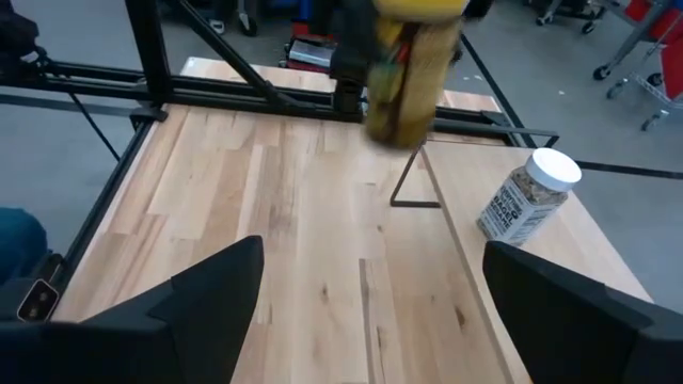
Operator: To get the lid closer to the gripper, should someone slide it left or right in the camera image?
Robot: Left
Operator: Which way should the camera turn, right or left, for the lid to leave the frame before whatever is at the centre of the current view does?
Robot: Left
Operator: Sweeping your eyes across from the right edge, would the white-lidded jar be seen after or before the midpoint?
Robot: Before
